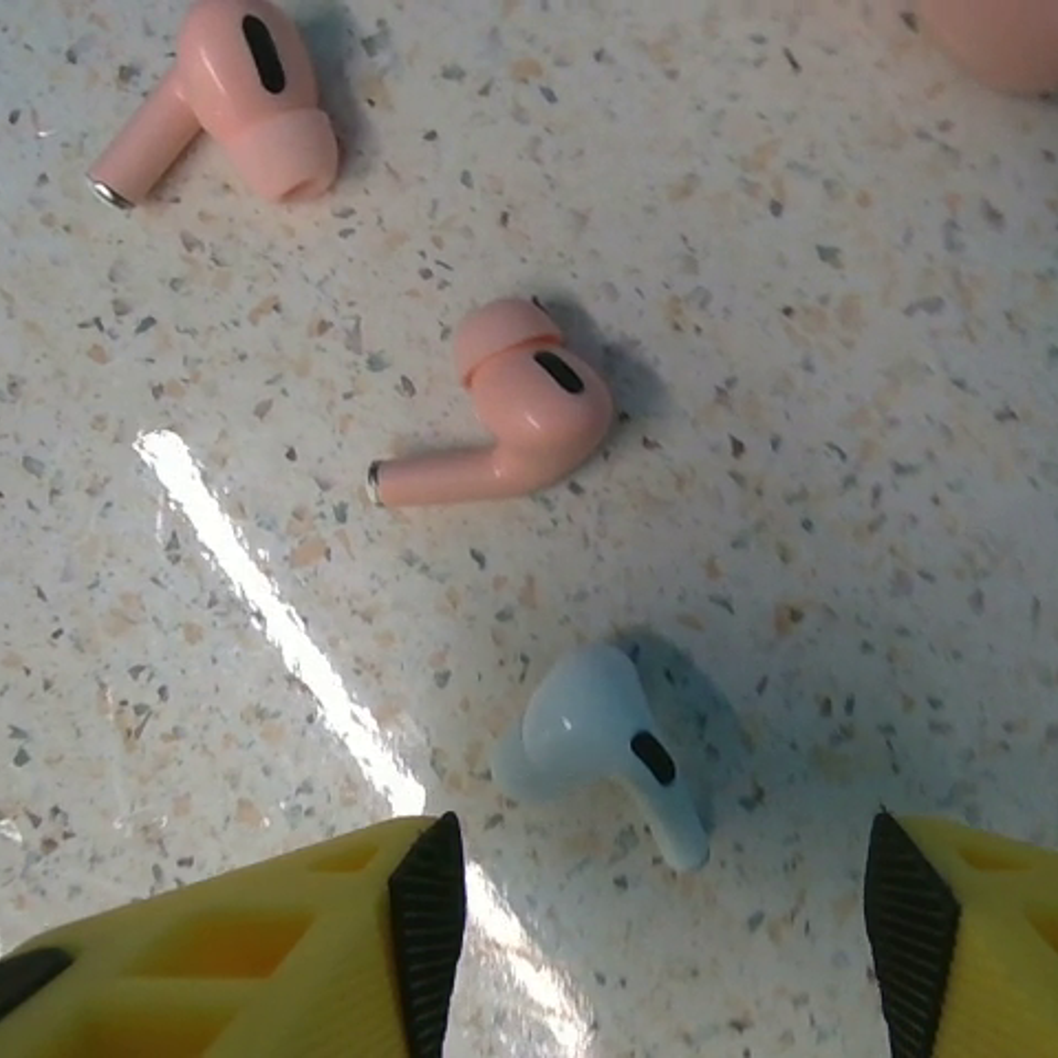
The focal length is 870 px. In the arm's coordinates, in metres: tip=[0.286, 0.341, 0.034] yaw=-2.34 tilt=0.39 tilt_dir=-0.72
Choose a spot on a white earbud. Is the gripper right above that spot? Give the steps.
White earbud: at (587, 728)
Going straight down, the gripper lands at: (666, 807)
Error right in the image ≈ -0.010 m
Error up in the image ≈ 0.010 m
Image right, in the arm's axes = (cos(yaw), sin(yaw)) = (cos(-2.34), sin(-2.34)) = (-0.696, -0.718)
Image up, in the arm's axes = (-sin(yaw), cos(yaw)) = (0.718, -0.696)
Move = error right · image right + error up · image up = -0.010 · (-0.696, -0.718) + 0.010 · (0.718, -0.696) = (0.014, 0.000) m
Target = tip + move = (0.286, 0.341) + (0.014, 0.000) = (0.300, 0.341) m
Distance to move = √(0.014² + 0.000²) = 0.014 m
Lined up (within 0.02 m)? 0.014 < 0.02, so yes
